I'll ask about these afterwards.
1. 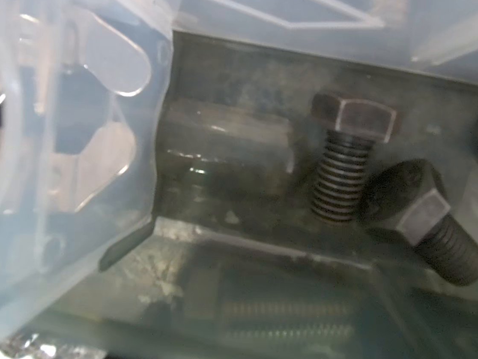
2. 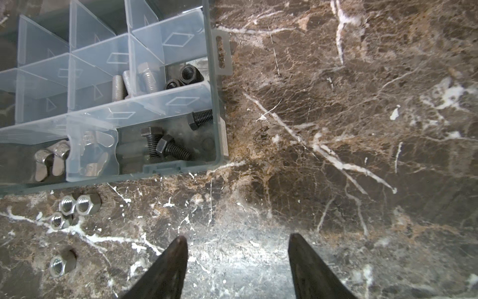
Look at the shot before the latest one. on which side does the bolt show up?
right
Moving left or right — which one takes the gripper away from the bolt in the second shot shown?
right
